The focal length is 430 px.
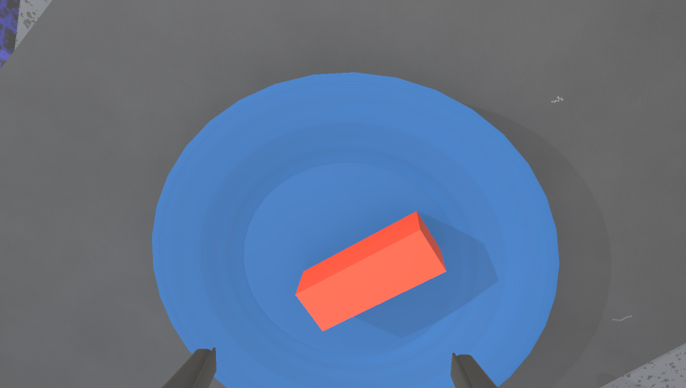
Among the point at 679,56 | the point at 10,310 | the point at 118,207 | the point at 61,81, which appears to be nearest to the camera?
the point at 679,56

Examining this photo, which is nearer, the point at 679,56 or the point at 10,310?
the point at 679,56

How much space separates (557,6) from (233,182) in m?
0.16

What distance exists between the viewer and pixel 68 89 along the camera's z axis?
0.21 metres

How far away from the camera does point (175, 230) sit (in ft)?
0.70

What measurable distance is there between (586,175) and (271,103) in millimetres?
149

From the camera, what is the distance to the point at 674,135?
19.3 cm

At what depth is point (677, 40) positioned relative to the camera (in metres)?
0.18

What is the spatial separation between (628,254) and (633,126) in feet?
0.21

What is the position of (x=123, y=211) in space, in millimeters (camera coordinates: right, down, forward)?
(-117, 9, 230)

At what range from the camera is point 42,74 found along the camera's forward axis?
209 mm

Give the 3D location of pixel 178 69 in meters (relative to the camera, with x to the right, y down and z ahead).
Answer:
(-0.077, -0.058, 0.203)

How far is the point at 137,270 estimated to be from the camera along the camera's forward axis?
242 millimetres

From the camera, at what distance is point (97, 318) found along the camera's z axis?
0.26m

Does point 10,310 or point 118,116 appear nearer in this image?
point 118,116

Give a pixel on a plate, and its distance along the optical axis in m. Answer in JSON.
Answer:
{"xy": [332, 195], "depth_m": 0.212}

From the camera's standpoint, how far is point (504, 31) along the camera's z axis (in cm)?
18.5

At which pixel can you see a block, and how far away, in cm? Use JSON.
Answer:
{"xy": [370, 272], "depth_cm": 20.0}

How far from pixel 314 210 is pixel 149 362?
0.15 meters
